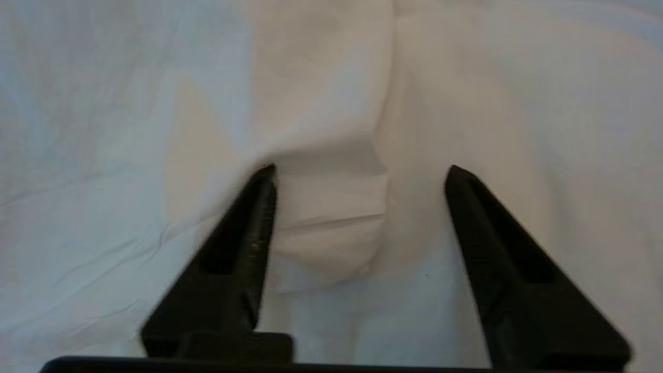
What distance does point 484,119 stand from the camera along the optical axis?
13.3cm

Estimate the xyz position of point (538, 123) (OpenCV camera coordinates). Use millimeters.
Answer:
(79, -26, 127)

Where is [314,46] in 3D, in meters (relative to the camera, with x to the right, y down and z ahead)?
(-0.006, -0.054, 0.127)

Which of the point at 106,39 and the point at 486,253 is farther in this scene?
the point at 106,39

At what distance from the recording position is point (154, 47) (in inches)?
5.87

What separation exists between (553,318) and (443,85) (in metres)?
0.099

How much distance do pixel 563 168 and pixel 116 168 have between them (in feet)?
0.612

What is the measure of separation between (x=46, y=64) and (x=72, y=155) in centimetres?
4.5

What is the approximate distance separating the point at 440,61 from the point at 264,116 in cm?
7.7

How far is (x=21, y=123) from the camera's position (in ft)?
0.575

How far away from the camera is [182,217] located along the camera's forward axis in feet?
0.444

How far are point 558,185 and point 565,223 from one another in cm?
1.3

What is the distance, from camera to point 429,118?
0.137 meters

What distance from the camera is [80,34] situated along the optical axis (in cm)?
15.6

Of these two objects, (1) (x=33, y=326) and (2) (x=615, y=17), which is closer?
(2) (x=615, y=17)

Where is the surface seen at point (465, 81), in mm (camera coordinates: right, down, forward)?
(56, -45, 140)

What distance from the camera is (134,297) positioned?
0.152 meters

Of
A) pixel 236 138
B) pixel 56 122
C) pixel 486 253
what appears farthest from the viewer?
pixel 56 122

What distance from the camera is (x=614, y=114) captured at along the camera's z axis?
119 millimetres

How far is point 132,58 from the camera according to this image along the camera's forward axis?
0.502 feet

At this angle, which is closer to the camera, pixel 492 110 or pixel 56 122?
pixel 492 110

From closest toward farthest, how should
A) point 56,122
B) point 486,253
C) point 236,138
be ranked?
point 486,253
point 236,138
point 56,122

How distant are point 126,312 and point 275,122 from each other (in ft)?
0.375
